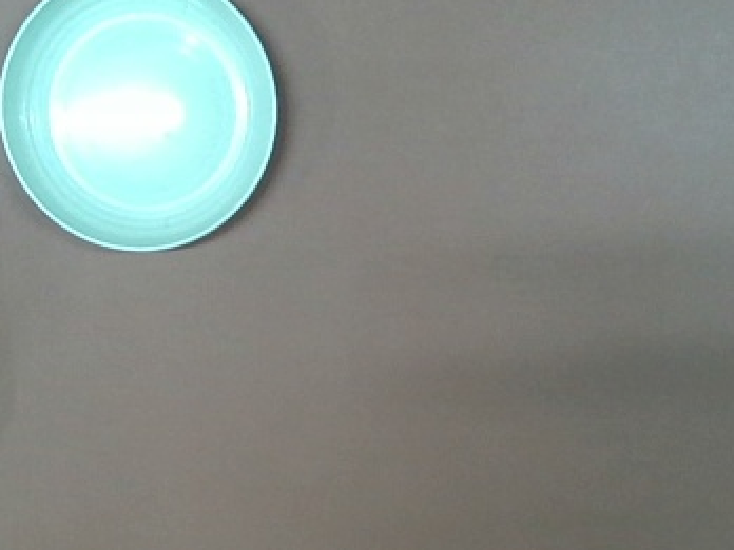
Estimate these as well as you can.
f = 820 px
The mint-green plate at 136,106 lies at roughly 0.589 meters from the camera.
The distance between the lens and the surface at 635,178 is 0.632 meters.
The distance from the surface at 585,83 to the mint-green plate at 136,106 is 0.326 meters.
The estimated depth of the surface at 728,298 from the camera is 0.650 meters.
